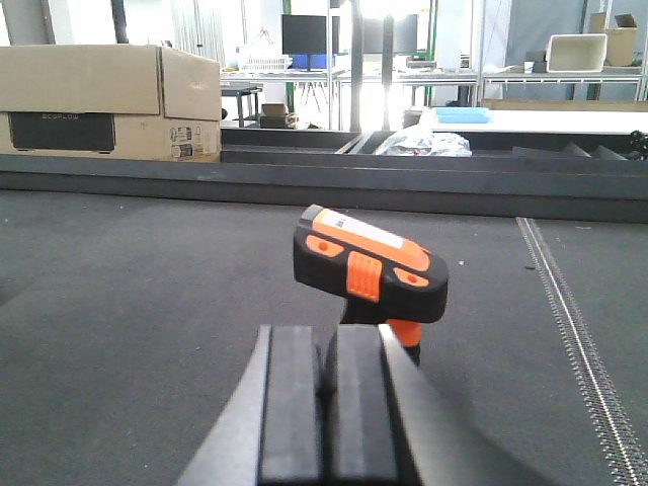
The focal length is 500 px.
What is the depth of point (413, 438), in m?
0.079
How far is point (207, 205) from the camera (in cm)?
97.7
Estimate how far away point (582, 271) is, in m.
0.666
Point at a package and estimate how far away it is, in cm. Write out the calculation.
Pixel: (119, 100)
Edges: (109, 157), (111, 45)
Size in the image = sqrt((111 - 109)**2 + (157 - 45)**2) = 112 px
True size ~ 22.3 cm
Depth = focal length * true size / size in the image = 500 * 22.3 / 112 = 99.6 cm
